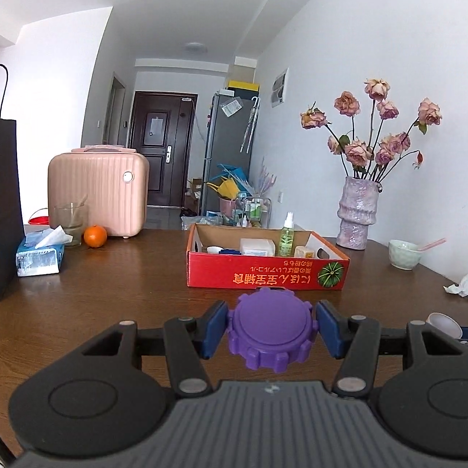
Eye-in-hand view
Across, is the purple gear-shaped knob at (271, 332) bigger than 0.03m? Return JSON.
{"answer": true}
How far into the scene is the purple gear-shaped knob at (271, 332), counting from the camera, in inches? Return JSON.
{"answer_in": 4.9}
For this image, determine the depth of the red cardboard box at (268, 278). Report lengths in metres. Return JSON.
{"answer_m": 0.518}
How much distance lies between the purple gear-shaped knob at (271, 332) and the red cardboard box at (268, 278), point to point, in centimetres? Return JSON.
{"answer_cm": 39.4}
